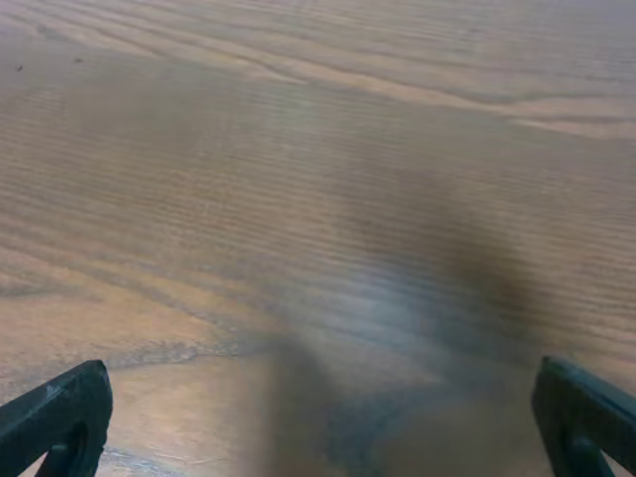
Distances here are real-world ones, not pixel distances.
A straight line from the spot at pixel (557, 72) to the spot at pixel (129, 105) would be 29.6cm long.
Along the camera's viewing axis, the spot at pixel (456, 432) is 17.7cm out.
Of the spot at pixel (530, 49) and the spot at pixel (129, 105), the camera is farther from the spot at pixel (530, 49).
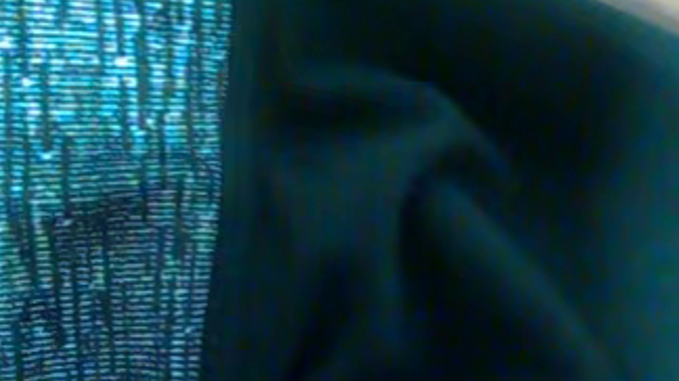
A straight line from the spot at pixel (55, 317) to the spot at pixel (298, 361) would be 3.8cm long.
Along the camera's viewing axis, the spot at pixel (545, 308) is 11.4cm out.
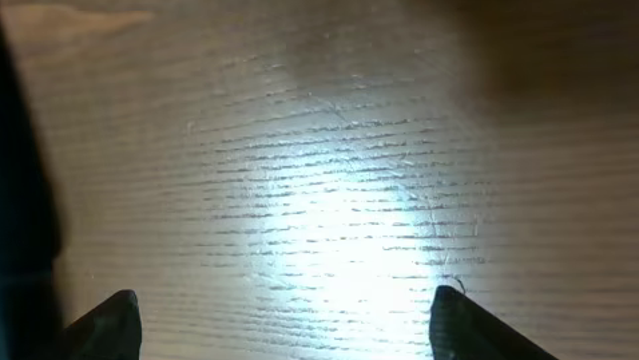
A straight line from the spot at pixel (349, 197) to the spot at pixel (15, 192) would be 14.4cm long.
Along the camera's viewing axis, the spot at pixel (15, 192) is 17.6cm out.
